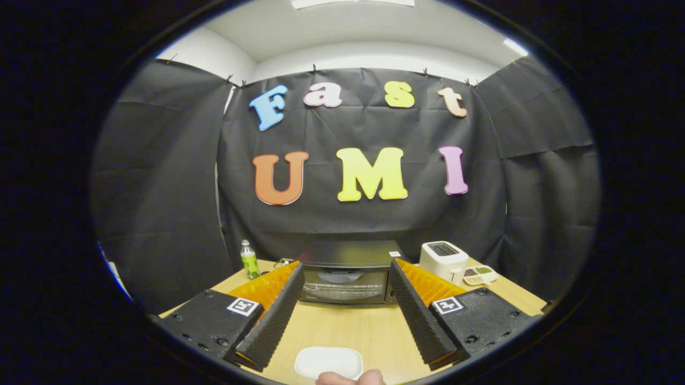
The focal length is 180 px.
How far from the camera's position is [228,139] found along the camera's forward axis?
83.0cm

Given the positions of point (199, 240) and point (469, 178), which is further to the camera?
point (469, 178)

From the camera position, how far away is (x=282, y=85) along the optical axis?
35.23 inches

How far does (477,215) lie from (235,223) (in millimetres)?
1391

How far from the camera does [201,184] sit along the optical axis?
0.712 m

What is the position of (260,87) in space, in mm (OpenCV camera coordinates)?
(-624, -930, 898)

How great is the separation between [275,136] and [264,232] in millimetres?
614

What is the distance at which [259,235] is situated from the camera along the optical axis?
830 millimetres

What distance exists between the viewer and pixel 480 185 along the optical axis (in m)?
0.809

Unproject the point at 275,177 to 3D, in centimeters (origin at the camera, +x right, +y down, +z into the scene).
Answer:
(-37.2, -13.1, 85.7)

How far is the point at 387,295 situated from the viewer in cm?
41.1

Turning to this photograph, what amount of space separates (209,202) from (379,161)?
970 mm

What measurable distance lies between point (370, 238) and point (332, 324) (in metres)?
0.511

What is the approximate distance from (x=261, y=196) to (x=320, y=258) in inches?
22.31

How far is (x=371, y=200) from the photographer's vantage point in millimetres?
835

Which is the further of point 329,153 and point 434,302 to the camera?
point 329,153

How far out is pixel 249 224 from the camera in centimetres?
83.3

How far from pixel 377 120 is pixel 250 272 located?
3.419 ft

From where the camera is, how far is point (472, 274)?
505 millimetres

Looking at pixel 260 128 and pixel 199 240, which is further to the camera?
pixel 260 128

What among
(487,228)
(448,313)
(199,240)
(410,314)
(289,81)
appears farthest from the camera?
(289,81)

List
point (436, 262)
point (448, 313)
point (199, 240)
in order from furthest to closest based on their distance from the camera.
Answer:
point (199, 240), point (436, 262), point (448, 313)

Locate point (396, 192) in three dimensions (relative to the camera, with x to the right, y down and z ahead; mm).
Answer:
(243, -39, 832)
